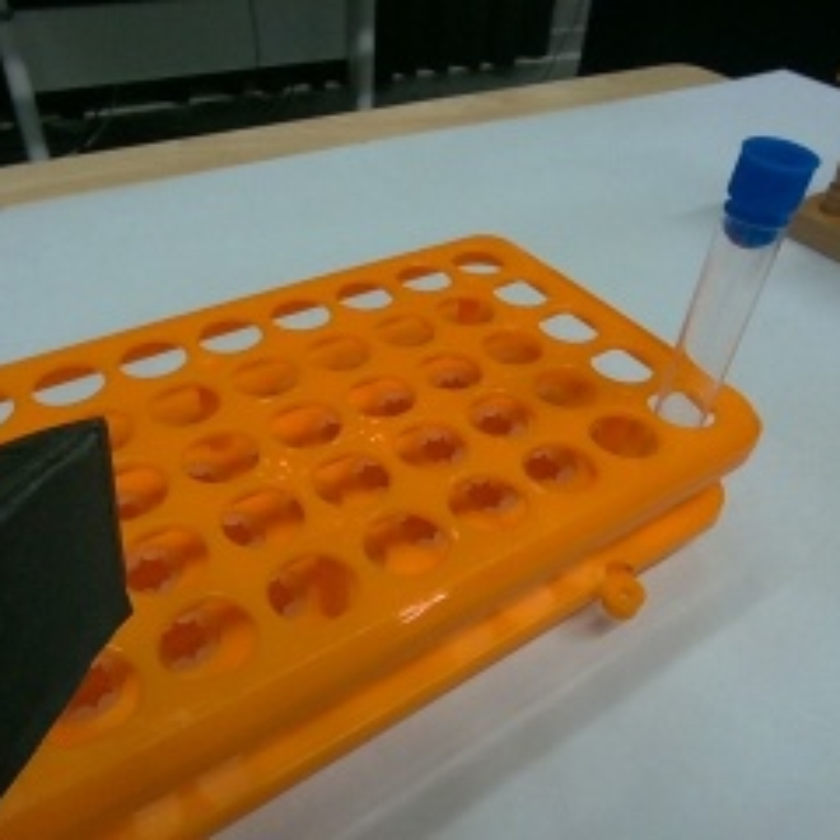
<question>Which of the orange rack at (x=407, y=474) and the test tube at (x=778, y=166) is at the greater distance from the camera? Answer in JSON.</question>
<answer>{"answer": "orange rack"}</answer>
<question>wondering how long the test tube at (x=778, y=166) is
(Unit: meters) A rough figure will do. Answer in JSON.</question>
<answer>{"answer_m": 0.07}</answer>
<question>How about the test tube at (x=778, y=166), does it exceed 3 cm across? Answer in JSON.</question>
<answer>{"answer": false}</answer>
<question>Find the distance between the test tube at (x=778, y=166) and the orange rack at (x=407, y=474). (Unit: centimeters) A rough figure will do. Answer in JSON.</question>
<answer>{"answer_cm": 10}</answer>
